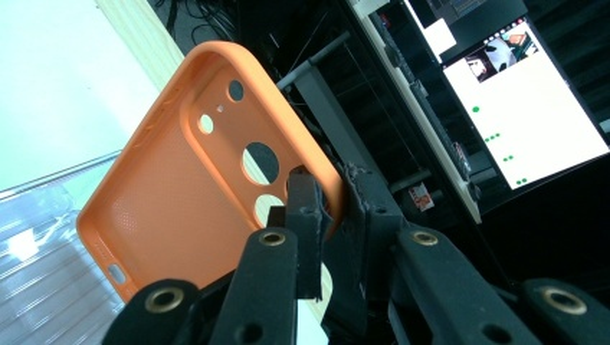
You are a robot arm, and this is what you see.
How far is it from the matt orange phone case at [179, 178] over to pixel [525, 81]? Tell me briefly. Approximately 1464 mm.
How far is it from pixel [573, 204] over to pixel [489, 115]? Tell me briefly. Approximately 437 mm.
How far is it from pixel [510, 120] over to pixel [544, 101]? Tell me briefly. Approximately 128 mm.
